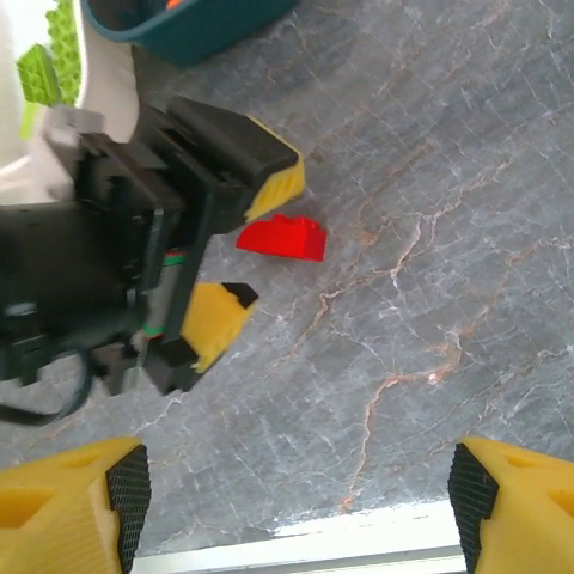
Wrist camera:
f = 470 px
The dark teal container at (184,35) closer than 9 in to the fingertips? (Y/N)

N

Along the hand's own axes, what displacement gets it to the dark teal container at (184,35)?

3.0 in to the left, 3.4 in up and 11.1 in forward

